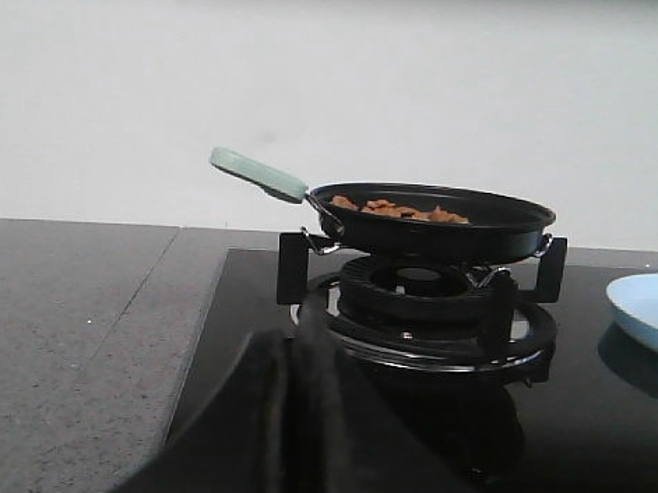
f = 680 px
camera range to pixel [122, 326] (centimeters): 46
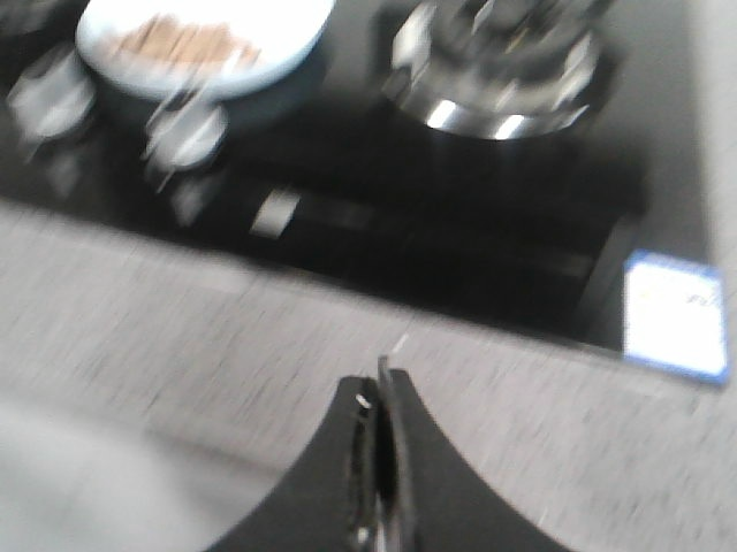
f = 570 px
camera range to the meat seen at [185, 39] (centimeters): 44
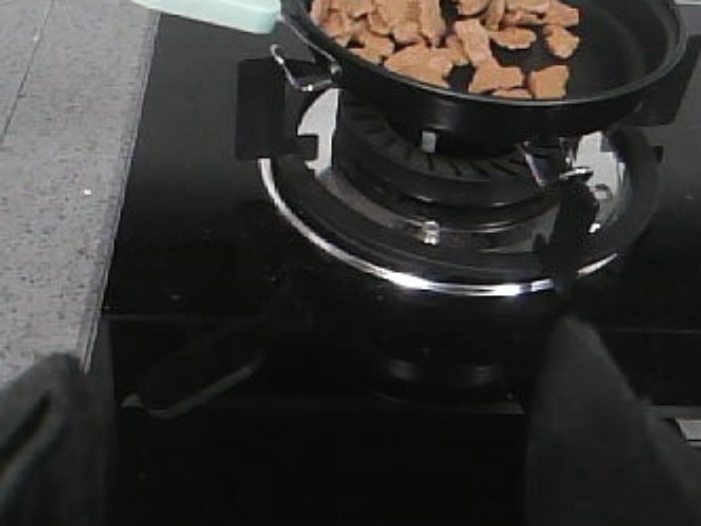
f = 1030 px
camera range to the meat seen at [442, 20] (centimeters): 44
